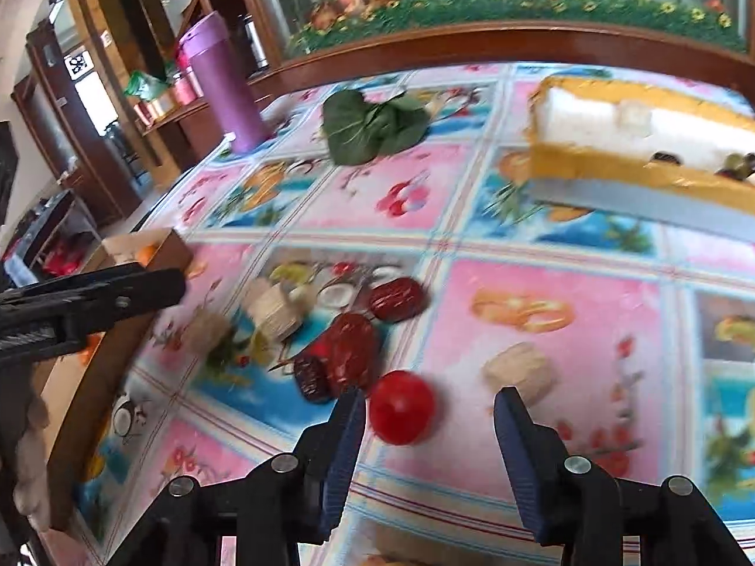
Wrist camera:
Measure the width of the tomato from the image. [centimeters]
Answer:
about 2.8 centimeters
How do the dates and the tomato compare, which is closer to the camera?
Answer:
the tomato
